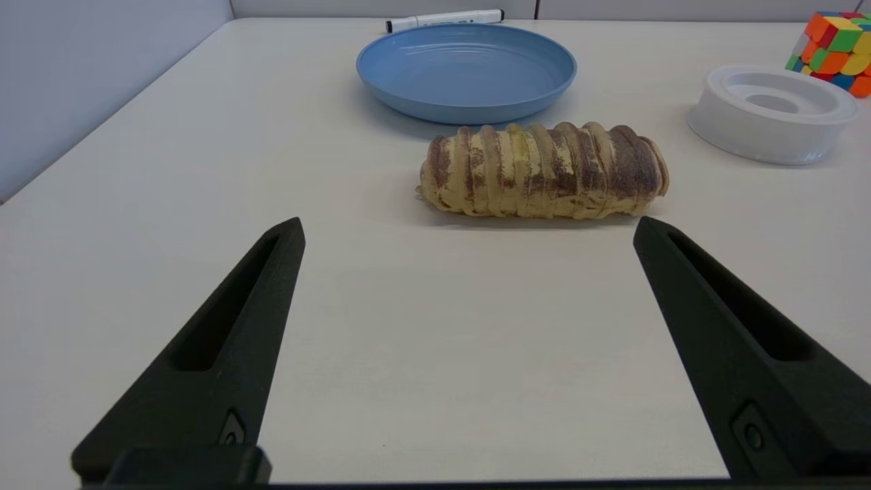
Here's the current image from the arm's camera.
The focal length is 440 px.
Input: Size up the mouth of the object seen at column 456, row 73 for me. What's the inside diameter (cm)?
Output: 19.5
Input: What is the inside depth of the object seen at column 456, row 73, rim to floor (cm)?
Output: 2.2
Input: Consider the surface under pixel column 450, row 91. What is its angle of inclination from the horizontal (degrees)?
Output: 1
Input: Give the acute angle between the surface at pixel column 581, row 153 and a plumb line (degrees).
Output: 75
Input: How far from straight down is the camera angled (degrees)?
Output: 48
